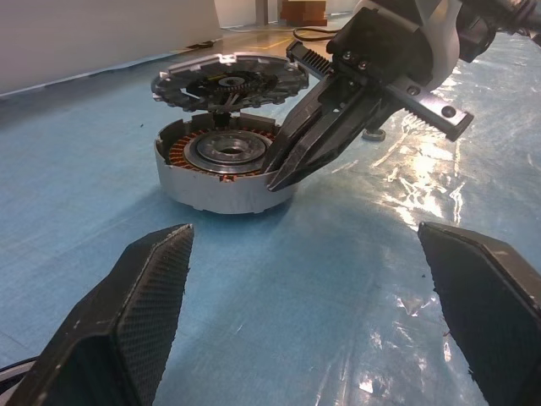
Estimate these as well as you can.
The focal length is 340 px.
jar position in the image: No jar in view.
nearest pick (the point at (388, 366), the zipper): Zipper not visible.
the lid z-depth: 6.9in.
